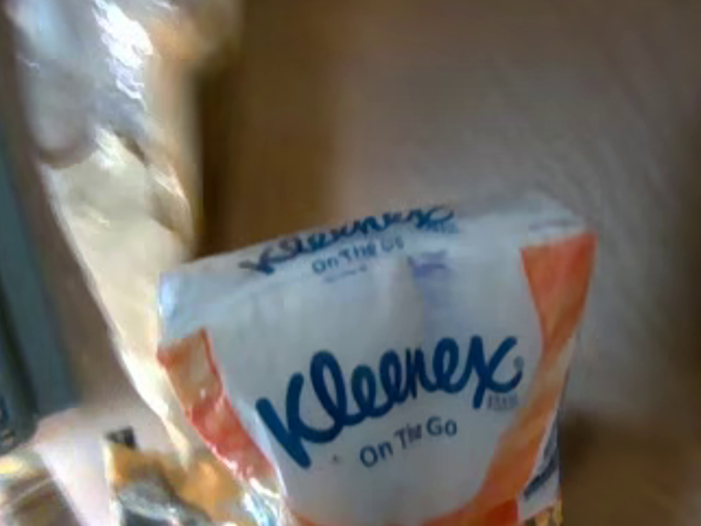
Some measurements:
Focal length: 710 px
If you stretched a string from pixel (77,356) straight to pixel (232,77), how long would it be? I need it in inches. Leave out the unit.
13.7
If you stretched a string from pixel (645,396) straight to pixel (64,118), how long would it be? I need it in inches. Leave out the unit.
7.6
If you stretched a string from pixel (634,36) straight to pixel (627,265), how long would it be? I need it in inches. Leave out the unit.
1.4
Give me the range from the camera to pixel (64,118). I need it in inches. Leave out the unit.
9.1
